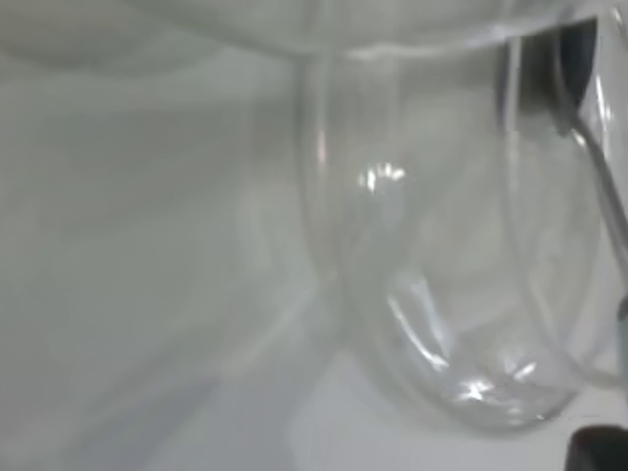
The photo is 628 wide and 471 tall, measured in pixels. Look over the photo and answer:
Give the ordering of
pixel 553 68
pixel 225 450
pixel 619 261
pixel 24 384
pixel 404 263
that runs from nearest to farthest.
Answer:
pixel 24 384, pixel 225 450, pixel 404 263, pixel 553 68, pixel 619 261

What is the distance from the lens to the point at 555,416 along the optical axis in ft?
0.722

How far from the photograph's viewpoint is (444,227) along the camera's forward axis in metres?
0.190

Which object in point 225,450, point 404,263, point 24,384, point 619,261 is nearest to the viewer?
point 24,384

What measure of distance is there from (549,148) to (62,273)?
0.108 metres

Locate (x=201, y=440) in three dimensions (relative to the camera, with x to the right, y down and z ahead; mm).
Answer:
(-14, 25, 150)

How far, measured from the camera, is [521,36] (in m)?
0.205

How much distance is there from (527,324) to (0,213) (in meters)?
0.112

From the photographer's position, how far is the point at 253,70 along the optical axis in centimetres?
15.6

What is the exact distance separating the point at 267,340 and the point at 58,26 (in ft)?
0.167

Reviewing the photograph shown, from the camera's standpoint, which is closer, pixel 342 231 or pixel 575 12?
pixel 342 231

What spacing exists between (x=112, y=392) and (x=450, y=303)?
71 mm

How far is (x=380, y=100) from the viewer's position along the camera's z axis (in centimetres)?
17.6

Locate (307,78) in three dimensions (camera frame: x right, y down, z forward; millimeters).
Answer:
(-1, -21, 163)

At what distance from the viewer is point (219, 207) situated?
151 mm

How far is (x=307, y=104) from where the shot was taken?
0.164m

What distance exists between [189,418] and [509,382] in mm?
76

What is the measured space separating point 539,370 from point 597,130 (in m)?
0.047

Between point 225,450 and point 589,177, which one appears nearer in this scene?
point 225,450

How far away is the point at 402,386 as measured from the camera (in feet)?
0.601

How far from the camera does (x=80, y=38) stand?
0.134 m

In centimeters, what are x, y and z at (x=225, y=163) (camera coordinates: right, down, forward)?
(-1.1, -0.9, 15.2)

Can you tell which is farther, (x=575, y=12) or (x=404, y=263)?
(x=575, y=12)
